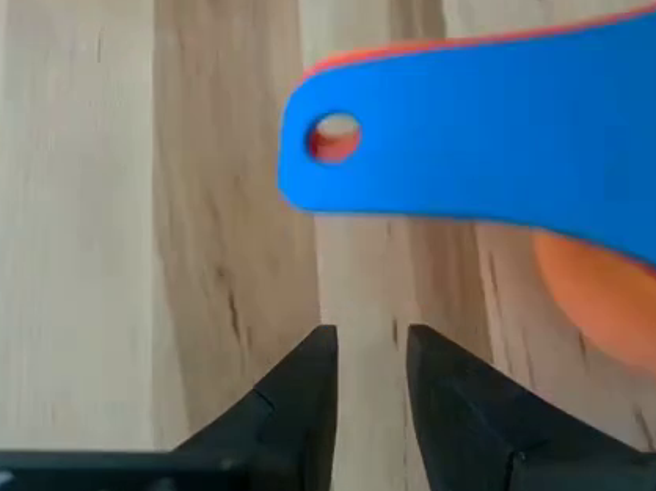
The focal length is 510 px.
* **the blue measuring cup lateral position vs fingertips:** right by 3.8 cm
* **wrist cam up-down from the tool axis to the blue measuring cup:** up by 4.7 cm
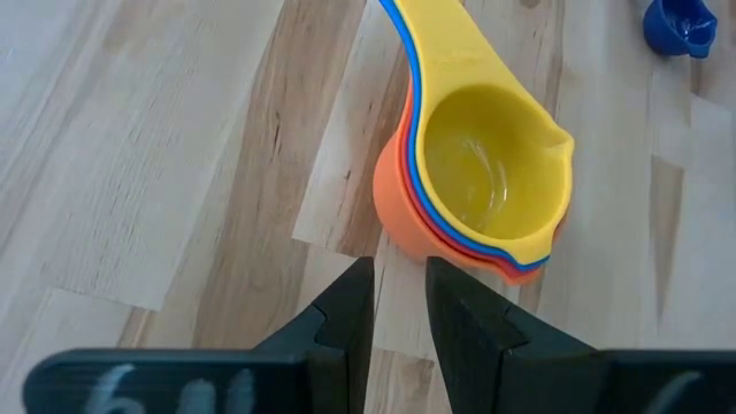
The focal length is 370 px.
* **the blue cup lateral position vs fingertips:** right by 22.7 cm
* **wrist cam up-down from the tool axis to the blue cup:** up by 9.4 cm
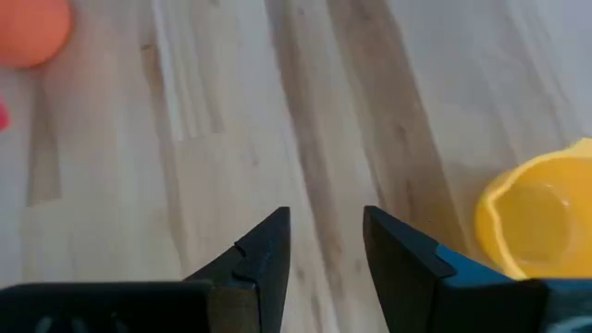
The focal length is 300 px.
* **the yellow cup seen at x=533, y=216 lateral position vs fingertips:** right by 12.8 cm
